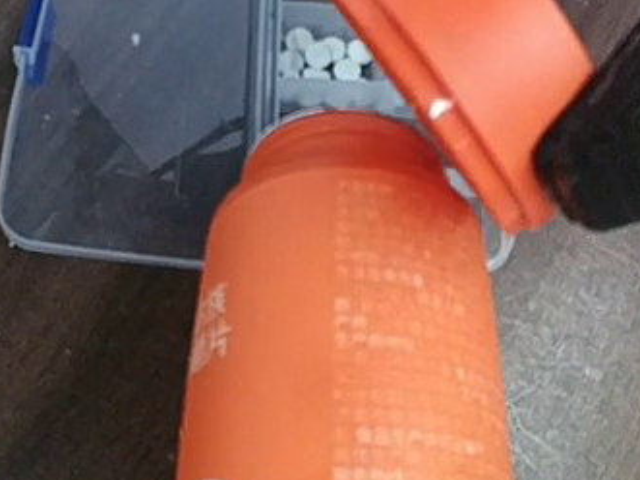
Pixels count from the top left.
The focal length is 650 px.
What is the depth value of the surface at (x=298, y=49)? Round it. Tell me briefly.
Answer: Roughly 0.19 m.
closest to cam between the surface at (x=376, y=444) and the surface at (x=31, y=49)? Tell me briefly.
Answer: It's the surface at (x=376, y=444).
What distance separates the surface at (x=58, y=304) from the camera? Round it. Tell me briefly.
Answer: 0.17 m or so.
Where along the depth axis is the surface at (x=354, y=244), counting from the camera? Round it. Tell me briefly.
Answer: It's roughly 0.09 m from the lens.
